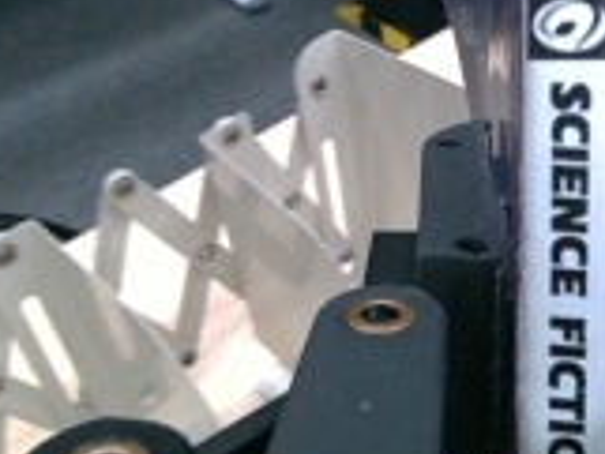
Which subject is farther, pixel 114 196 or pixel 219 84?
pixel 219 84

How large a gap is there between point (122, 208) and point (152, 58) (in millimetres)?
1563

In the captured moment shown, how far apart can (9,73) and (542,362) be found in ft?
6.404

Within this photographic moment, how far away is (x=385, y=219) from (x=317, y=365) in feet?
1.136

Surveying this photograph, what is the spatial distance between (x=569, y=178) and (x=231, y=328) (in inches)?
16.27

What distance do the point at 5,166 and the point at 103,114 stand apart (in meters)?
0.203

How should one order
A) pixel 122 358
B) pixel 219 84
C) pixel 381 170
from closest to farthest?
pixel 122 358
pixel 381 170
pixel 219 84

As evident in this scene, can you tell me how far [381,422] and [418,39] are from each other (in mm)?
1653

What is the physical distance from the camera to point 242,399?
43.4 cm

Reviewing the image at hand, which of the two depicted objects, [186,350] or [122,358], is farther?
[186,350]

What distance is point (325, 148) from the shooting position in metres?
0.394

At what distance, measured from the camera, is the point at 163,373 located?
30.3 centimetres

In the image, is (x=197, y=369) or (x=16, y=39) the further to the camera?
(x=16, y=39)

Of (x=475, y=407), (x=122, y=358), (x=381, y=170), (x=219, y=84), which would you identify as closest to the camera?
(x=475, y=407)

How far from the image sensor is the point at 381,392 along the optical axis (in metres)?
0.064

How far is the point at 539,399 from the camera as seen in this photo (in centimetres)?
6.8

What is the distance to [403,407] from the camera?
62 millimetres

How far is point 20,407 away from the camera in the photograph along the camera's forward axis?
0.363 meters

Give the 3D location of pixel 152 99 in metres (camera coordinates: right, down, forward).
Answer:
(-0.297, -0.262, 1.725)

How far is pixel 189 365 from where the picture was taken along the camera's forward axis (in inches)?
16.42

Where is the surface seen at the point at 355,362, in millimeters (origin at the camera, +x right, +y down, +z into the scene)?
(5, 11, 68)

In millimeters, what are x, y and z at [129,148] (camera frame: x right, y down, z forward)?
(-318, -153, 1622)

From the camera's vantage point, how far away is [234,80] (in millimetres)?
1732
